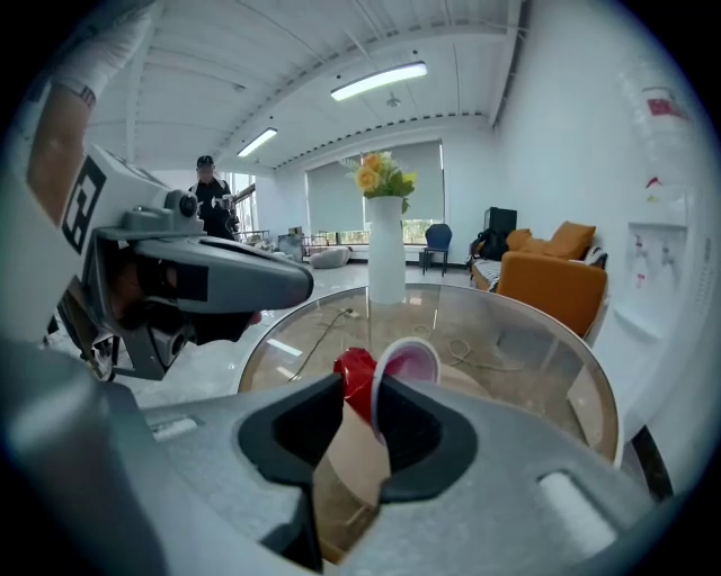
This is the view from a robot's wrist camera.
Tell me the distance between the camera and the spot at (x=510, y=208). Roughly is fine. ~232 cm
Answer this for the image: the spot at (x=517, y=281) closer to the camera than the spot at (x=391, y=135)? Reply YES or NO. YES
More than 400 cm between the camera and the spot at (x=492, y=183)? Reply YES or NO. NO
How much more remote from the camera is the spot at (x=294, y=147) than the spot at (x=258, y=262)? Roughly is fine. ~319 cm
Depth estimate for the spot at (x=323, y=267), please. Roughly is fine. ~361 cm
